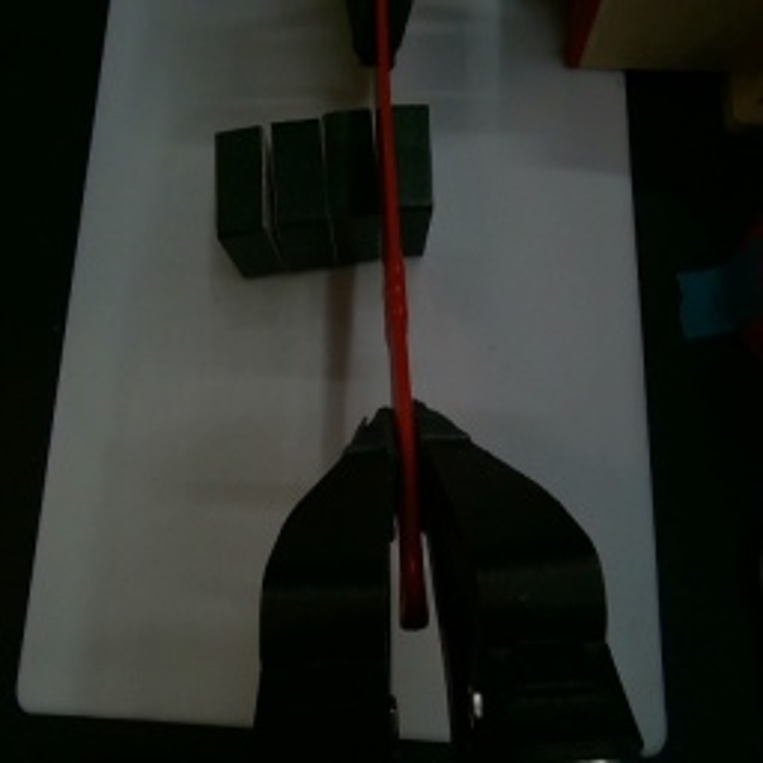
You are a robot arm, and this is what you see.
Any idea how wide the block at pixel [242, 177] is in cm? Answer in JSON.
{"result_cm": 1.9}
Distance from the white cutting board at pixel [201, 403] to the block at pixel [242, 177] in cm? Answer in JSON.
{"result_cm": 7.7}
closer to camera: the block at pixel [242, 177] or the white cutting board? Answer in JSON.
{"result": "block"}
